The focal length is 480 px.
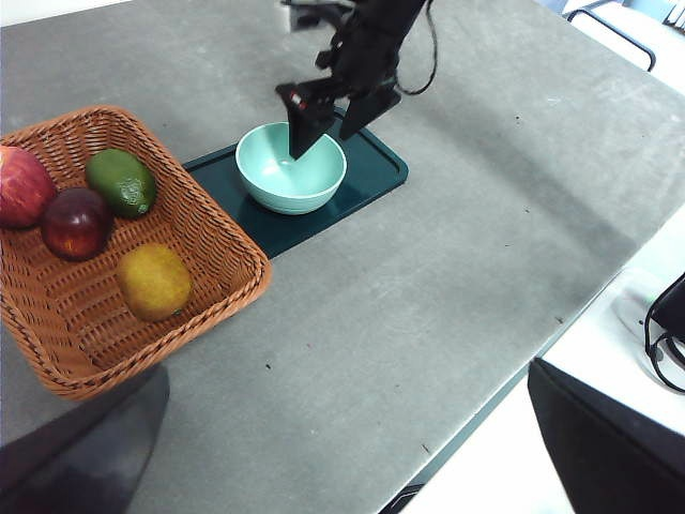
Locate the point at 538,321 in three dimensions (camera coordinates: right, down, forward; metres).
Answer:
(0.204, 0.070, 0.530)

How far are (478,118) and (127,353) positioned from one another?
1.893 feet

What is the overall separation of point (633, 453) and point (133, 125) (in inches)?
21.27

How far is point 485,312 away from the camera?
20.70 inches

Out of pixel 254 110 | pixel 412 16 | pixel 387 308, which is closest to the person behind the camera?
pixel 412 16

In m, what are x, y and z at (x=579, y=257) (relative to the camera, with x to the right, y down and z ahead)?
(0.280, 0.000, 0.597)

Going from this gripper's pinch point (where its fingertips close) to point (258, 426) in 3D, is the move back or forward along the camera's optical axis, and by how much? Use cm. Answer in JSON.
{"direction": "forward", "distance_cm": 29.2}

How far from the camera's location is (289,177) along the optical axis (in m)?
0.59

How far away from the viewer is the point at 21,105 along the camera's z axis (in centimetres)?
59.2

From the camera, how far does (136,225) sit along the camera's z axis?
504 millimetres

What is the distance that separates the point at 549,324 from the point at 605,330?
0.211ft

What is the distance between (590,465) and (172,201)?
47.2cm

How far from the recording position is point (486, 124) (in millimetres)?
729

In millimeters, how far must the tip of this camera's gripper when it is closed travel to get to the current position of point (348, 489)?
318

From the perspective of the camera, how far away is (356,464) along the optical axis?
0.41 meters

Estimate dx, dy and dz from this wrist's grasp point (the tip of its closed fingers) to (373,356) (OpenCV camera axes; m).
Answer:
(0.021, 0.066, 0.348)

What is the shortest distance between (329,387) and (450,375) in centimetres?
12.0

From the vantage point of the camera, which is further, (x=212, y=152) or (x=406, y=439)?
(x=212, y=152)

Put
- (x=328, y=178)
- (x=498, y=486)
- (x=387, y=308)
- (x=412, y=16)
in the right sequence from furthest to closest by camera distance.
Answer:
1. (x=328, y=178)
2. (x=387, y=308)
3. (x=412, y=16)
4. (x=498, y=486)

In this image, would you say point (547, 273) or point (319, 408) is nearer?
point (319, 408)

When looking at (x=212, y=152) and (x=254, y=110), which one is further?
(x=254, y=110)

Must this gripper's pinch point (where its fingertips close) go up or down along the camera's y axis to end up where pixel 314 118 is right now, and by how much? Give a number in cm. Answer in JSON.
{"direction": "up", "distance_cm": 17.6}

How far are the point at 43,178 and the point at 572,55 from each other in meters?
0.88

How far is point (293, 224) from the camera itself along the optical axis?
55.1 centimetres

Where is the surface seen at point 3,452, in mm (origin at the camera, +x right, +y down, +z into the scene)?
(-59, 33, 82)

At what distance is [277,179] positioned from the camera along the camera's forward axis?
0.58 meters

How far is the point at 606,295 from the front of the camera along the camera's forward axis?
1.858ft
